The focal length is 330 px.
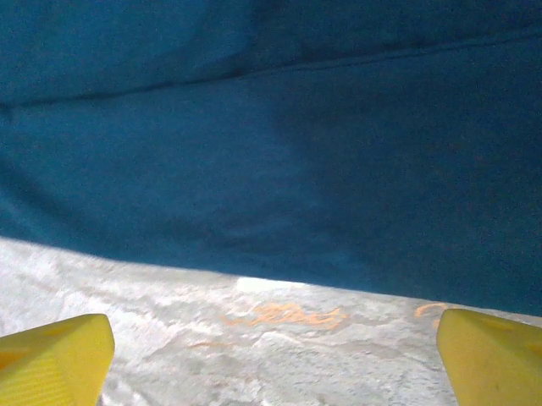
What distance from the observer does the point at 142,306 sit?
0.223m

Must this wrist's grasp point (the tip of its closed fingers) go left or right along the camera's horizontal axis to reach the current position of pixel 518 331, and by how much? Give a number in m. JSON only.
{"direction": "right", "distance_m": 0.056}

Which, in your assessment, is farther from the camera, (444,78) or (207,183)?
(207,183)

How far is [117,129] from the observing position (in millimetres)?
182

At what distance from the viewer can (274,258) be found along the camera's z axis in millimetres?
169

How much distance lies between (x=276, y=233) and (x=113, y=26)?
136 millimetres

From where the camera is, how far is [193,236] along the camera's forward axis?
184 mm

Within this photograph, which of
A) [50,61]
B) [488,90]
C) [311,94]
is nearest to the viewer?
[488,90]

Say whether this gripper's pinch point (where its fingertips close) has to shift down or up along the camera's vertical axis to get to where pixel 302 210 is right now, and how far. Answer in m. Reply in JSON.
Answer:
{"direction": "up", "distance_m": 0.032}

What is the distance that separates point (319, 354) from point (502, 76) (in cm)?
15.6

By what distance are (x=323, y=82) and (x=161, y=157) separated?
9.4cm

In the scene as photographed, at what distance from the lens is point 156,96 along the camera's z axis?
16.8 cm

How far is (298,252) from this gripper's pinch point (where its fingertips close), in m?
0.072

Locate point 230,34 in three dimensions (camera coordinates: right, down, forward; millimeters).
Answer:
(-19, -76, 148)

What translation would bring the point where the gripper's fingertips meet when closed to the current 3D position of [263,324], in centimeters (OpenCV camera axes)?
(-0.6, 3.5, 9.7)

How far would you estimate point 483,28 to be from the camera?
0.378 feet

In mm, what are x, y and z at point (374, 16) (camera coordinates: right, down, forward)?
(40, -72, 127)

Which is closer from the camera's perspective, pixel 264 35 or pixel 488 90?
pixel 488 90

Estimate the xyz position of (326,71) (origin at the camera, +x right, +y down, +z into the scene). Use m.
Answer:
(0.022, -0.055, 0.136)

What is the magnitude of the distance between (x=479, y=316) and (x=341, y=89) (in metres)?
0.095

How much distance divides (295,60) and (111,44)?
0.102 metres

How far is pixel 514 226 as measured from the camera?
0.126 m

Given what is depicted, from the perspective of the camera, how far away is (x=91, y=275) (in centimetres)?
23.3

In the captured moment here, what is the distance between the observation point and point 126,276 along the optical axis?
22.0 cm

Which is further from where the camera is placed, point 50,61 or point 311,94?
point 50,61

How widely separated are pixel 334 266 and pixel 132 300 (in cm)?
14.6

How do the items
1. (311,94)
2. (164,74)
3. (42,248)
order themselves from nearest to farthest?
(311,94) < (164,74) < (42,248)
